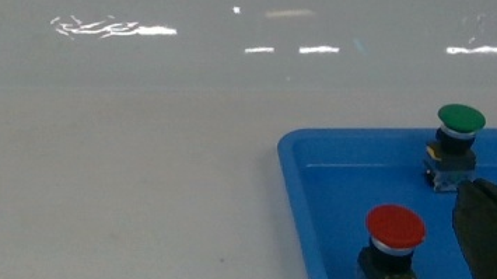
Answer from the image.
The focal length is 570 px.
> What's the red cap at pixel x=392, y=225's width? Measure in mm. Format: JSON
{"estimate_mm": 38}
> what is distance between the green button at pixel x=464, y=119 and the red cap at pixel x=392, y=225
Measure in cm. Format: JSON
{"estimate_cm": 16.4}
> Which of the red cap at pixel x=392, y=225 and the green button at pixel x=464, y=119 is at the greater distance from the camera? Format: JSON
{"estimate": "green button"}
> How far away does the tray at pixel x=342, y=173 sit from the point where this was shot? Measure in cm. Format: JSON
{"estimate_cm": 53.8}
